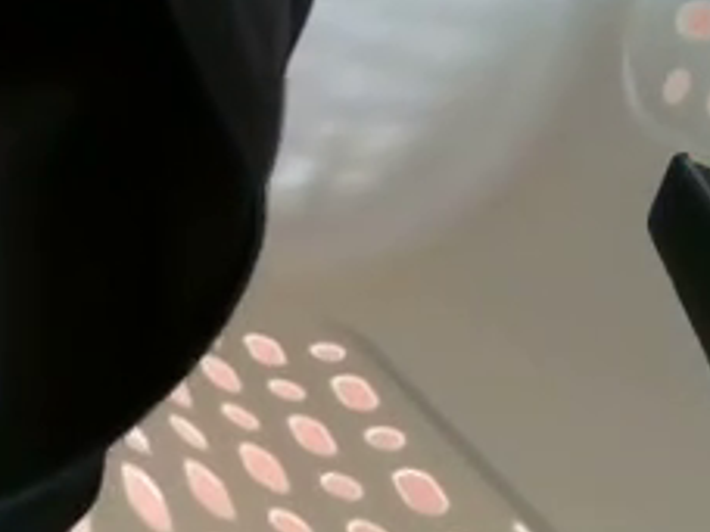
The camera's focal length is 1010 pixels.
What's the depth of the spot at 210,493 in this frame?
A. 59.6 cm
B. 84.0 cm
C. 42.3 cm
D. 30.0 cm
D
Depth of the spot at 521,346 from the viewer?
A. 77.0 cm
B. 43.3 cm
B
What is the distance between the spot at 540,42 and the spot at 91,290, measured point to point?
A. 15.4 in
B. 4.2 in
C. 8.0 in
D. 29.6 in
A
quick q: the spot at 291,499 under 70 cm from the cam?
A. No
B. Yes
B
